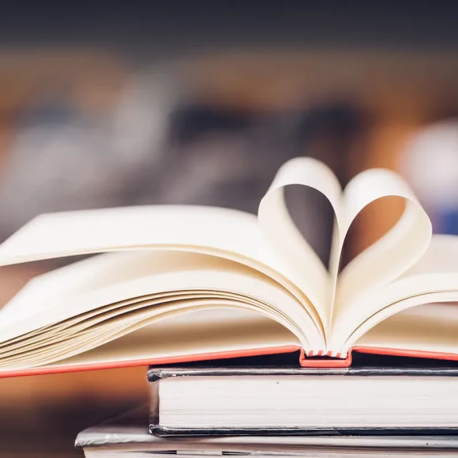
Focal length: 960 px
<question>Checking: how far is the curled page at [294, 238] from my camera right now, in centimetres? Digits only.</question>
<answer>36.7</answer>
